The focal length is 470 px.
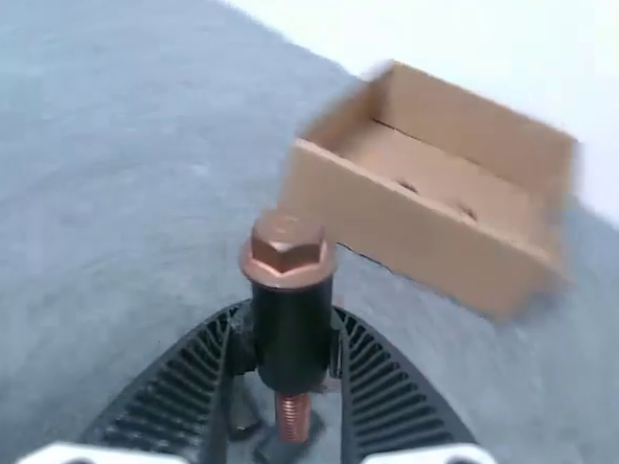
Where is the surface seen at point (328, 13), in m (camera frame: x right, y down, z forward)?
(0.022, -0.252, 0.541)

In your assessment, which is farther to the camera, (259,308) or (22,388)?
(22,388)

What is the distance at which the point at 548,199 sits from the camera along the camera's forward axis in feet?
1.265

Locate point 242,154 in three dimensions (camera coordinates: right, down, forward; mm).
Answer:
(-57, -66, 402)

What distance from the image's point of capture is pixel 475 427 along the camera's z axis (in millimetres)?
270

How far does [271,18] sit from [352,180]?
1.239ft

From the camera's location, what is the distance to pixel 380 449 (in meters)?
0.074

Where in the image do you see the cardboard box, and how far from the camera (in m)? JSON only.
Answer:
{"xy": [436, 227], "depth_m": 0.302}

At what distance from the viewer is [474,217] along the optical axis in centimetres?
38.5

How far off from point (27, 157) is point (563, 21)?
44.7 cm

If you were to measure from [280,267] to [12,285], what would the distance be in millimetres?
243

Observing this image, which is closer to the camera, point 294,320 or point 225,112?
point 294,320

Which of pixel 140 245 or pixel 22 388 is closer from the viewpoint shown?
pixel 22 388

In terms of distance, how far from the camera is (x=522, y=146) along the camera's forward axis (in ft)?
1.421

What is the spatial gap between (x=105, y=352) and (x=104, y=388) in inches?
0.80

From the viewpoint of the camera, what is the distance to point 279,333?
0.359 feet

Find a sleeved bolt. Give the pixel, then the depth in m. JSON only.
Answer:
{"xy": [287, 290], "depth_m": 0.101}

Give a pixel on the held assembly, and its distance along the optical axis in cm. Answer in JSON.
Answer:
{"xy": [291, 331], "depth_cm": 10.9}

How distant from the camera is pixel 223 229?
33.8 cm

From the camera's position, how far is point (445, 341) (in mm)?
309
